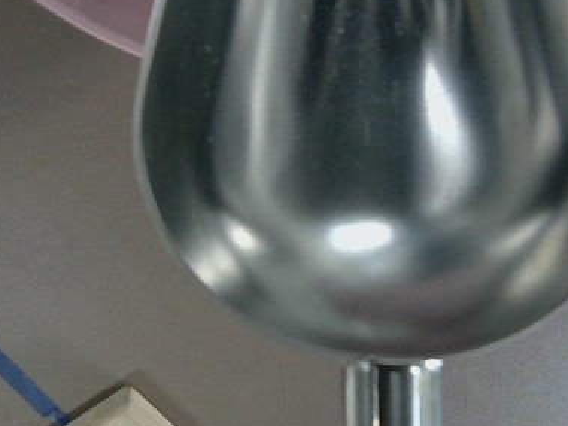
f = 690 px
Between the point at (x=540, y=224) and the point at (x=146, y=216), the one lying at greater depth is the point at (x=146, y=216).
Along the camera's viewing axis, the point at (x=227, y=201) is 0.117 metres out.
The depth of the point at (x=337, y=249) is 0.112 metres.
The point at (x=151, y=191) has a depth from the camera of 0.128 metres.
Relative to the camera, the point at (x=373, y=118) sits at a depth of 0.111 metres.
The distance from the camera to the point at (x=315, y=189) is 0.112 metres.
